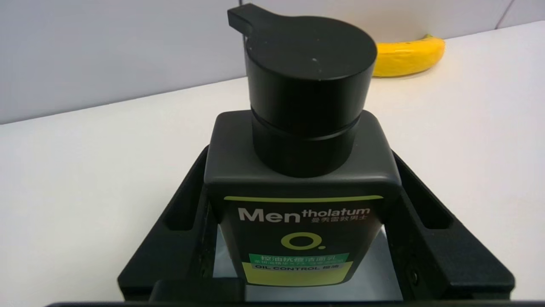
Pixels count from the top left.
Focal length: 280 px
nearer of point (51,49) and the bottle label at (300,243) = the bottle label at (300,243)
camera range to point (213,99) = 0.343 m
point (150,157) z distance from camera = 0.284 m
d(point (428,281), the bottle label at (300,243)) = 0.046 m
